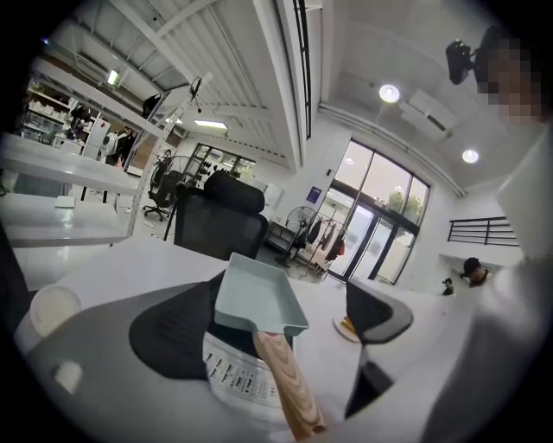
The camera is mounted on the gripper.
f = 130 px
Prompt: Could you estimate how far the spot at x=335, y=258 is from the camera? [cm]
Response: 332.3 cm

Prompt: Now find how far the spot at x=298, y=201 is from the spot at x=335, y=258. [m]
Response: 1.912 m

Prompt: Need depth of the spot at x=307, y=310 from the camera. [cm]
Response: 43.5 cm

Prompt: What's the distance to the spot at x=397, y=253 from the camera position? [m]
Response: 3.304 m

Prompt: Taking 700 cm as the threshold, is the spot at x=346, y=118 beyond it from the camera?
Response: no

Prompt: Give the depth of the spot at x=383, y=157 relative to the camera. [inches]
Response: 137.3 in

